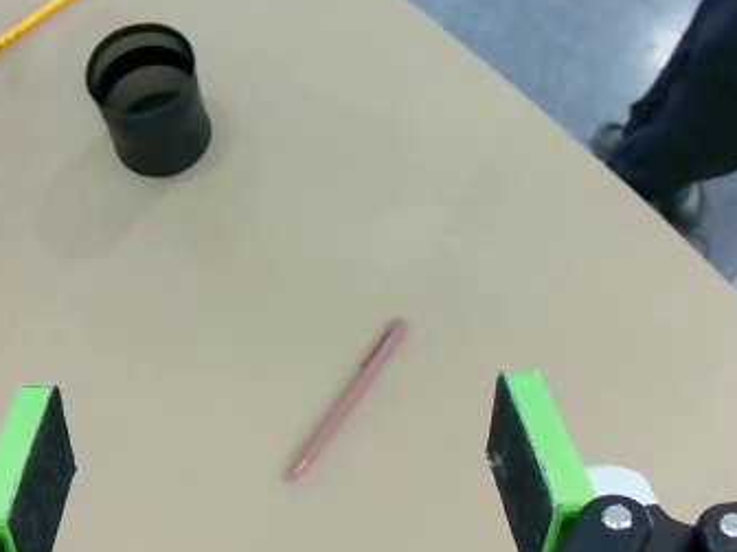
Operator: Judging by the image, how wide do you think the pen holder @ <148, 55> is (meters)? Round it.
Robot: 0.07 m.
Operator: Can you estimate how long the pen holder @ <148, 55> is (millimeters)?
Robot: 122 mm.
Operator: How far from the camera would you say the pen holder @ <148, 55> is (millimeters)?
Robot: 606 mm.
